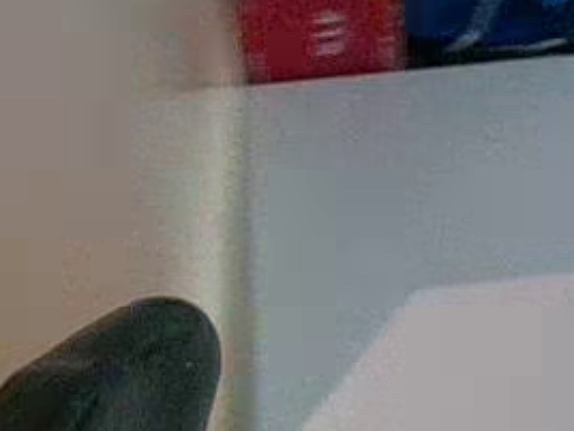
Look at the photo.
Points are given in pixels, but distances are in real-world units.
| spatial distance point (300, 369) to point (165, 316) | 28.3 centimeters |
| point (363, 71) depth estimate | 89.3 centimeters |
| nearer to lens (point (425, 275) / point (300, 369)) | point (300, 369) |
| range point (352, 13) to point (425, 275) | 48.6 centimeters |
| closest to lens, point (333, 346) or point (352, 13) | point (333, 346) |
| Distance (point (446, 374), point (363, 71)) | 57.6 centimeters |
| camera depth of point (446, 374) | 35.8 centimeters |
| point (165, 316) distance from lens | 10.0 centimeters |
